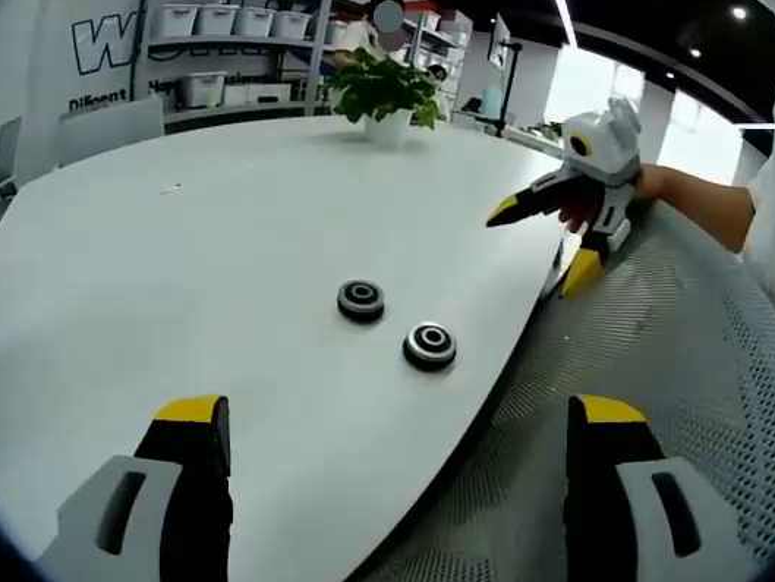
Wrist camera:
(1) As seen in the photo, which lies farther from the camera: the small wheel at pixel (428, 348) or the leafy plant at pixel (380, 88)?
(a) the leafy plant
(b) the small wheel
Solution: a
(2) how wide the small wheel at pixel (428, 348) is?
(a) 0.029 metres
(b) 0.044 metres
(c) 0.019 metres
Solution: b
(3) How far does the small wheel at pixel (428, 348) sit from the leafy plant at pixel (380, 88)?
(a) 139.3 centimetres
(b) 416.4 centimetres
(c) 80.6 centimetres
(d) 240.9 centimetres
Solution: c
